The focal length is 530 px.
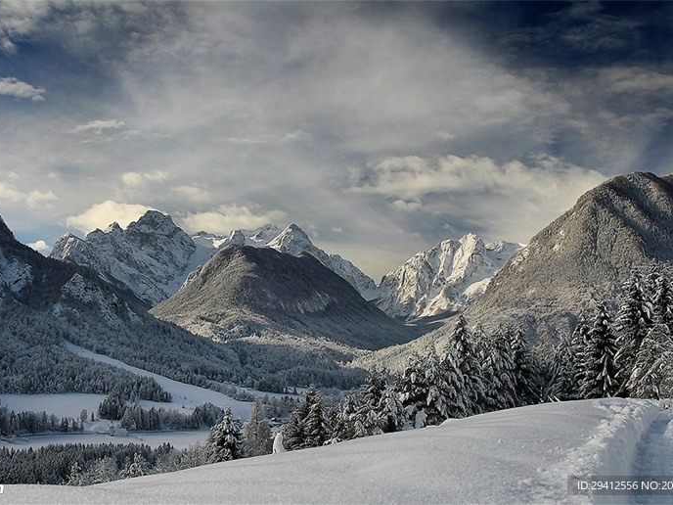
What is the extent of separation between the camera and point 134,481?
9.27 metres

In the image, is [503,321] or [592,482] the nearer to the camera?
[592,482]

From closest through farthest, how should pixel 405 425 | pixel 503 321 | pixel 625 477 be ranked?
pixel 625 477 < pixel 405 425 < pixel 503 321

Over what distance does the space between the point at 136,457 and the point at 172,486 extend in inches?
2809

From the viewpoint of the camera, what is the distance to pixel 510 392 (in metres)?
39.3

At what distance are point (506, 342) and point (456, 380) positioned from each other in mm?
7723

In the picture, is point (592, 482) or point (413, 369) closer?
point (592, 482)

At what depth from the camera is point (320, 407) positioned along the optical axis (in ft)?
140

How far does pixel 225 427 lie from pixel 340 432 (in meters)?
9.75

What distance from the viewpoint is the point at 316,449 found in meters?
11.4

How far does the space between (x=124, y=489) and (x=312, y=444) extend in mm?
34706

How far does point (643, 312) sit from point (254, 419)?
39542 mm

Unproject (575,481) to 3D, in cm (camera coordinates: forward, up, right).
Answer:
(836, -350, 364)

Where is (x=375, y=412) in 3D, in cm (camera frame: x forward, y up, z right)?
(3412, -1028, 241)

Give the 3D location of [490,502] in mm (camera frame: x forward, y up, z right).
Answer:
(7319, -3391, 2070)

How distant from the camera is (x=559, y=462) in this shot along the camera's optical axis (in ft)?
31.3

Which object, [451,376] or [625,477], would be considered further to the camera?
[451,376]

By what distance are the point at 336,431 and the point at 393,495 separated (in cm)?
3269

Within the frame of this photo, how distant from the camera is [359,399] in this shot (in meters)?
41.5

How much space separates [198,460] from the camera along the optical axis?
54563 millimetres

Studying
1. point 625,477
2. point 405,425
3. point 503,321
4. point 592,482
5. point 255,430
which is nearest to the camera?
point 592,482

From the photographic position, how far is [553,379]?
4527 centimetres

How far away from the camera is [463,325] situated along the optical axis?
37.2m
